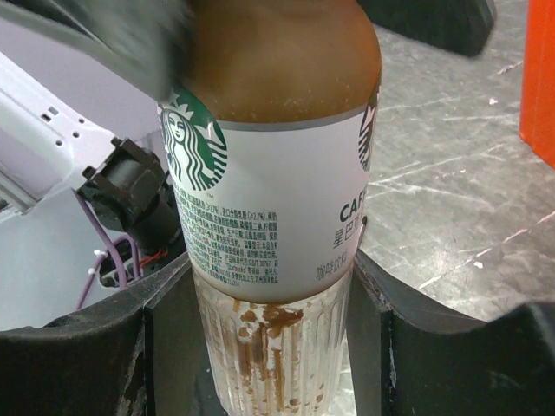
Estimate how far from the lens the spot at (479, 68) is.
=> 54.5 cm
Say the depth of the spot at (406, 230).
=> 40.8 cm
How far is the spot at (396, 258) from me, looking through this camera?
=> 39.0 cm
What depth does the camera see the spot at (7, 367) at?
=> 4.8 cm
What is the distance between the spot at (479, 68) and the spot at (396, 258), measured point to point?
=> 35.1 cm
